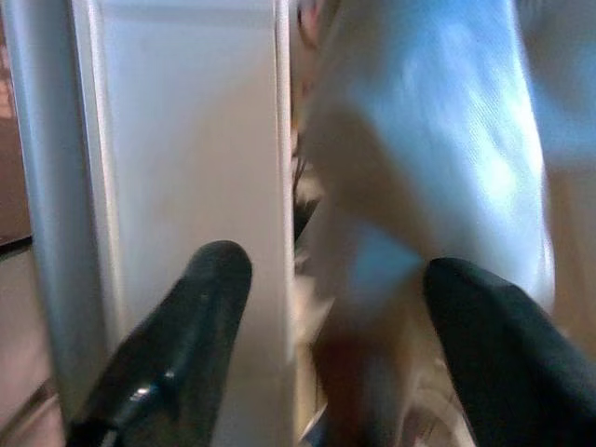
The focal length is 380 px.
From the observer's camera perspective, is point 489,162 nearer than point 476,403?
No

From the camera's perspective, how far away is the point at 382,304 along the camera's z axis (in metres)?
0.11

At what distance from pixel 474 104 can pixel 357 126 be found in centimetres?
2.9

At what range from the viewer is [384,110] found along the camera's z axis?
3.86 inches

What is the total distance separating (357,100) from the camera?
0.10 m

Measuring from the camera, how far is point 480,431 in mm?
68

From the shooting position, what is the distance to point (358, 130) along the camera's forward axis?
10.2 centimetres

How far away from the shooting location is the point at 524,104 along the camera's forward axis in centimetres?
9.3

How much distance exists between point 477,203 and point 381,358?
52 millimetres

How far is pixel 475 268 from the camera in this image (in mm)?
85

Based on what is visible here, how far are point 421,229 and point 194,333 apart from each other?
6.4 centimetres

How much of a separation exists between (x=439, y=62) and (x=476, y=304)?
0.06 metres

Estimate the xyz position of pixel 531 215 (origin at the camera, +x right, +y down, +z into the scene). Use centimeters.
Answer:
(5.6, -0.2, 9.3)

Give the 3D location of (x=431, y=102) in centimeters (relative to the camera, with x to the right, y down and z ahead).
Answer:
(3.2, -3.0, 9.4)

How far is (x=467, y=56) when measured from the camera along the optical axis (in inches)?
3.66

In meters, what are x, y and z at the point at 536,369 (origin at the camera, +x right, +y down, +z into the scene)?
(0.038, 0.024, 0.061)

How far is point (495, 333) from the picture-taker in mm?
71

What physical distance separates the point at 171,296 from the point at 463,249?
7.1 cm

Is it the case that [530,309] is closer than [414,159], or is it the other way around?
[530,309]

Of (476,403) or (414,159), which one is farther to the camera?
(414,159)

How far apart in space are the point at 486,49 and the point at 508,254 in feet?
0.17
